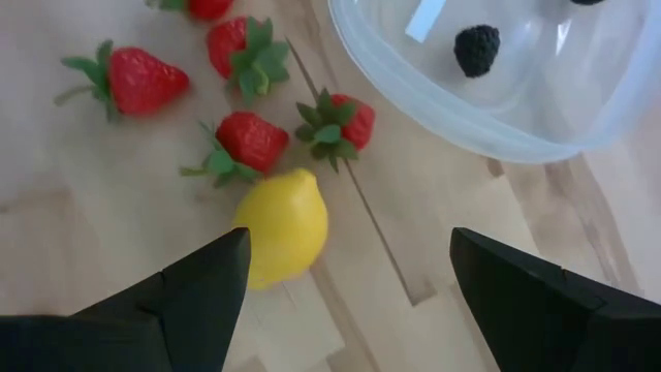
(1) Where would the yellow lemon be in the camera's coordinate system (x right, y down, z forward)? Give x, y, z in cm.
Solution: (-2.1, 1.9, 14.9)
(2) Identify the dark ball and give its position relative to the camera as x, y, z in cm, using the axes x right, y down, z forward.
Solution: (7.9, -7.3, 17.8)
